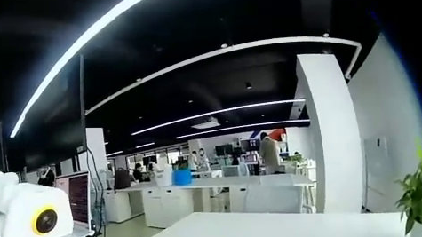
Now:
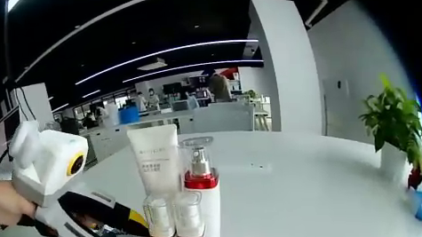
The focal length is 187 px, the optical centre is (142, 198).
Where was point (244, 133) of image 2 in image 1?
[292, 217]
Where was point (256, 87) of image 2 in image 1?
[302, 148]
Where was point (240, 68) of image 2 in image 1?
[287, 129]
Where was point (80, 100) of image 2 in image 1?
[133, 150]
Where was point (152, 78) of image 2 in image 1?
[204, 137]
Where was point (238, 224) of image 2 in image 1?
out of view
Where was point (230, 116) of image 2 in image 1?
[280, 196]
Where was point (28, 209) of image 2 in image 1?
moved
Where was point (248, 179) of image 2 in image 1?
out of view
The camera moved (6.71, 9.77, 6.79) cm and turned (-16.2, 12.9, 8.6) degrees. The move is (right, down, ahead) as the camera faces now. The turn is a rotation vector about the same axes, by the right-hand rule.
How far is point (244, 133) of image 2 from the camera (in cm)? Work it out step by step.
Same point in image 1: (292, 217)
Lens distortion: too large to triangulate
Estimated depth ≈ 85.0 cm
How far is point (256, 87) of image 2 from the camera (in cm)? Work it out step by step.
Same point in image 1: (302, 148)
Lens distortion: too large to triangulate
Estimated depth ≈ 390.0 cm
